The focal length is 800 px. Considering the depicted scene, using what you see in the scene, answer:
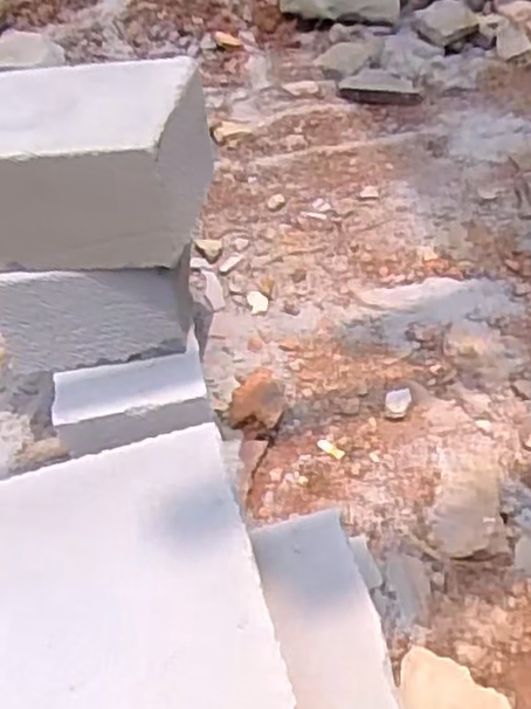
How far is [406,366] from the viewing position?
78.6cm

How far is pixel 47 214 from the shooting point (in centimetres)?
56.2

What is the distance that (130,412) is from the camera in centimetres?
61.8

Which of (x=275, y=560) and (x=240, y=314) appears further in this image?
(x=240, y=314)

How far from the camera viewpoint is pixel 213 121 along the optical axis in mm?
1057

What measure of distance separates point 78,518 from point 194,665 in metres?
0.115

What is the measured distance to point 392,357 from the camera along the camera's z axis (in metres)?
0.797

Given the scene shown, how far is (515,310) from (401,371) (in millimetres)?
144

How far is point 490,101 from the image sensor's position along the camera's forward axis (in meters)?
1.081

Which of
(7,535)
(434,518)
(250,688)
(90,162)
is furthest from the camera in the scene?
(434,518)

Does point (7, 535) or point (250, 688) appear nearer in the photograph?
point (250, 688)

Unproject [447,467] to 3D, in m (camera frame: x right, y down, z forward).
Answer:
(0.156, 0.097, 0.697)

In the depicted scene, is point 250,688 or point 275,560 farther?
point 275,560

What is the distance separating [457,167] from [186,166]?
0.492 meters

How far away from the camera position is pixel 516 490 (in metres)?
0.682

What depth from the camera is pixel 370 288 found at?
84.3cm

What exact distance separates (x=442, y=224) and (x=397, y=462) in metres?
0.316

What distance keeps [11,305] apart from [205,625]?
0.302 metres

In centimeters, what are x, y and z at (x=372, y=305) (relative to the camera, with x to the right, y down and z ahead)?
(10.9, -5.0, 82.8)

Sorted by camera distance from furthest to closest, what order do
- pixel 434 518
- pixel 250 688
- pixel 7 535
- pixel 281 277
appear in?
pixel 281 277 > pixel 434 518 > pixel 7 535 > pixel 250 688

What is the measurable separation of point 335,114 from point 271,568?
0.694 metres

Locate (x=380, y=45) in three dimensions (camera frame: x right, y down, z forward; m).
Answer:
(0.167, -0.451, 1.183)

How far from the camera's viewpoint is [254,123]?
3.449 ft
